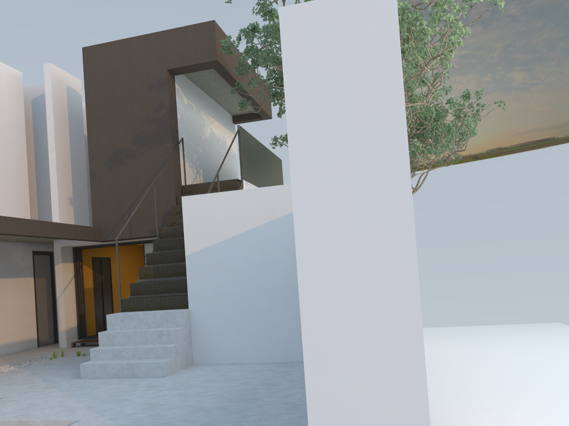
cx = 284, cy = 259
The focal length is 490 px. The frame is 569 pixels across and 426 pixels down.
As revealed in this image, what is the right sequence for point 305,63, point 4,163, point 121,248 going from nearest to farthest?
point 305,63
point 4,163
point 121,248

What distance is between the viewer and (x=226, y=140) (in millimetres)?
11817

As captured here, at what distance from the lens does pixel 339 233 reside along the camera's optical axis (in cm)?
200

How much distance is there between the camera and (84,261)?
10571 millimetres

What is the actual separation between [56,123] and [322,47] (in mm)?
9534

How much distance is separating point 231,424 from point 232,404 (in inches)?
23.3

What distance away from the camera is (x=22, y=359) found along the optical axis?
339 inches

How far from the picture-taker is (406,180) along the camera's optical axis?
6.36ft

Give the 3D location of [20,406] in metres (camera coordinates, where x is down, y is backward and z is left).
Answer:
(1.44, -4.79, 2.58)

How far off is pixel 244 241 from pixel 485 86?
15045 mm

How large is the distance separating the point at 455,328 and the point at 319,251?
41.7 feet

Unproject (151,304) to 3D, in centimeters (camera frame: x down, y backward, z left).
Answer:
(64, -686, 185)

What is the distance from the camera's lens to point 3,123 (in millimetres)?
9726

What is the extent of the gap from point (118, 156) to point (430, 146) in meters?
8.15

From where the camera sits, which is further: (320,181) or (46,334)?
(46,334)

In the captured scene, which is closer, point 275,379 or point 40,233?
point 275,379

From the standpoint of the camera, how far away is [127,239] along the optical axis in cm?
945

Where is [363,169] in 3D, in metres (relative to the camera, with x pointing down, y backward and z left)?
(-0.36, -1.98, -0.32)

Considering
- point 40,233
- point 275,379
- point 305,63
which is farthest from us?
point 40,233

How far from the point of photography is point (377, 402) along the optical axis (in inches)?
77.0

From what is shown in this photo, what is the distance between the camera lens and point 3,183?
9630mm

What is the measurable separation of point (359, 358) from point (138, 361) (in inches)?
179

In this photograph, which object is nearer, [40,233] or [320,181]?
[320,181]
